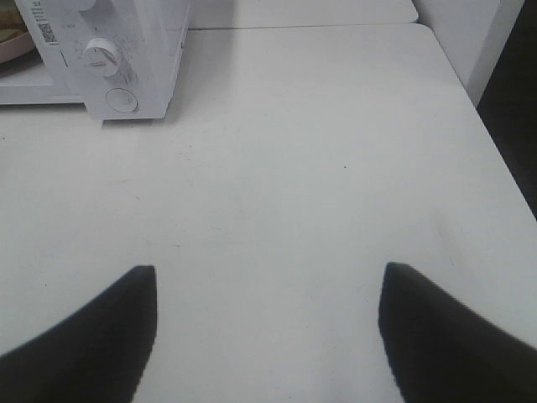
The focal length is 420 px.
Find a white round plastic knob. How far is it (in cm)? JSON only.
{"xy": [101, 56], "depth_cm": 44.0}
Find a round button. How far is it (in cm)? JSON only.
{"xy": [122, 100], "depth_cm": 50.1}
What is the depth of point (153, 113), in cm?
51.8
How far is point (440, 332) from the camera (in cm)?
8.7
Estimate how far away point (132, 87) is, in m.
0.49
